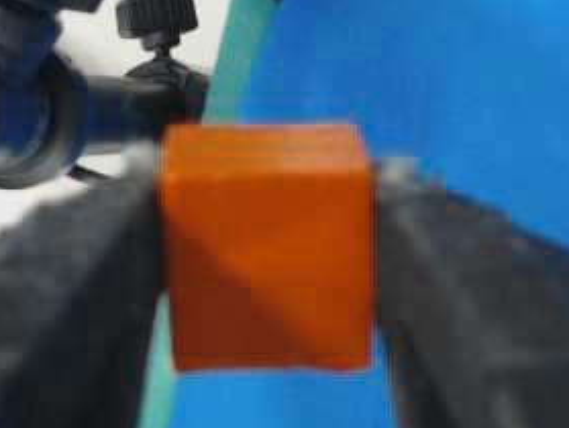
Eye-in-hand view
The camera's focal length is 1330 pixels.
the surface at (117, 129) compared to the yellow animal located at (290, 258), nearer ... no yellow animal in this image
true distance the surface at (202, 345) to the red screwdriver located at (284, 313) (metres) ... not in view
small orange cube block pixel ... (268, 243)
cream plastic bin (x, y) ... cream plastic bin not found
